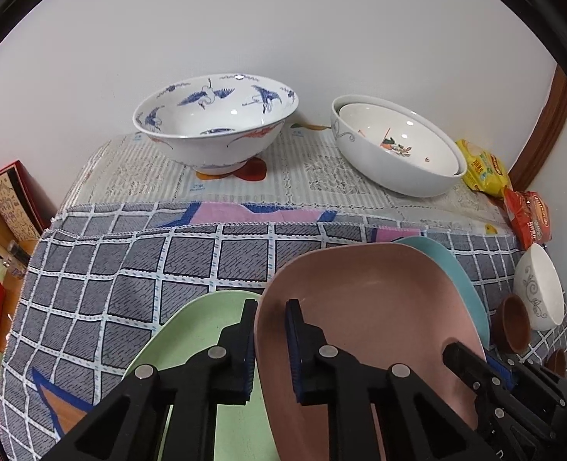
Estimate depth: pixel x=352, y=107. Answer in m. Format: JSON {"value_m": 0.307}
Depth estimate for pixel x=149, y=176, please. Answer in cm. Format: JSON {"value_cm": 25.2}
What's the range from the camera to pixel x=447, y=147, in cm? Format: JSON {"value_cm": 27.8}
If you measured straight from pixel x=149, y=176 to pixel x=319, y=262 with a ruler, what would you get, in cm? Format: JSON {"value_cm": 23.3}
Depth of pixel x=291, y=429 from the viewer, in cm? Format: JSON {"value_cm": 8.4}
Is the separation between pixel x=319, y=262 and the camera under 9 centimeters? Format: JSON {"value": false}
